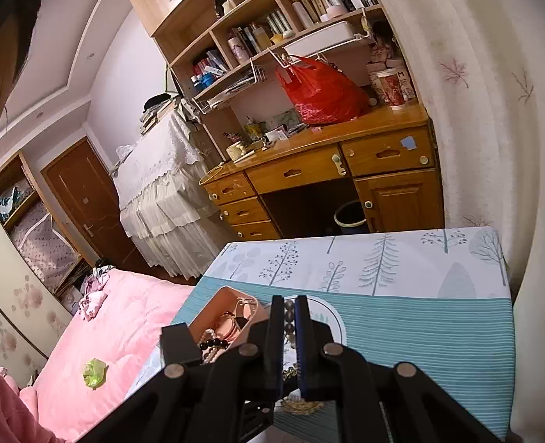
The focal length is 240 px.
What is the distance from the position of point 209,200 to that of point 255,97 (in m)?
0.74

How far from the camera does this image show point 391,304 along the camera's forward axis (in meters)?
0.30

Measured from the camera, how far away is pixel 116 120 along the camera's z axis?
215.4 cm

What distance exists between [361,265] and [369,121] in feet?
2.18

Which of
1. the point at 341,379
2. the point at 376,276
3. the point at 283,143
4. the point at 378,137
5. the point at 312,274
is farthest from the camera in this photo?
the point at 283,143

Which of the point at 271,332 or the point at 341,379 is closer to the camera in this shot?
the point at 341,379

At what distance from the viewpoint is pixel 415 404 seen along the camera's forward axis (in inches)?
1.74

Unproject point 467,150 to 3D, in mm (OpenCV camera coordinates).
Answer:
(380, -151, 340)

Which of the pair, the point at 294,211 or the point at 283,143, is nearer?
the point at 283,143

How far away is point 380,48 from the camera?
0.82 metres

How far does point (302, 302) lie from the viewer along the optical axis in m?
0.12

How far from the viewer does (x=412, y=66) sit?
0.61m

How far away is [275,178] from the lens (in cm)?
108.9

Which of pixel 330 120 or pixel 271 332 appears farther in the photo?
pixel 330 120

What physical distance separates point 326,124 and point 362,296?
0.88 meters

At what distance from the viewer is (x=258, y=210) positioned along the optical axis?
1276 mm

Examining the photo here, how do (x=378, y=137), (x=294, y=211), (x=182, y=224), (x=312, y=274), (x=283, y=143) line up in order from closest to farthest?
(x=312, y=274)
(x=378, y=137)
(x=283, y=143)
(x=294, y=211)
(x=182, y=224)

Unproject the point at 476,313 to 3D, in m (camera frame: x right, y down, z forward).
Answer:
(0.263, 0.114, 0.206)

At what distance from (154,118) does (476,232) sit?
1.84 metres

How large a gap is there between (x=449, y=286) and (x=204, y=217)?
1383 millimetres

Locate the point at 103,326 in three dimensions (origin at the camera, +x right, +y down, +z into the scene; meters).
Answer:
(-0.952, 0.550, 0.986)

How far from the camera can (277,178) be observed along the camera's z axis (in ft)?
3.55

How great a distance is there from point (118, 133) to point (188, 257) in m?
1.90
